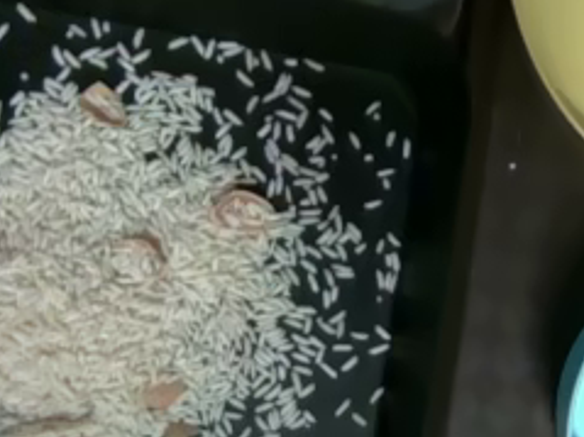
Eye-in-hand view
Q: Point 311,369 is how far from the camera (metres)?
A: around 0.272 m
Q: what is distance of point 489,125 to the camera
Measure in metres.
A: around 0.273 m
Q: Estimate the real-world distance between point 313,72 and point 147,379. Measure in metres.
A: around 0.114 m
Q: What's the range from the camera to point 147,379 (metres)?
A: around 0.270 m
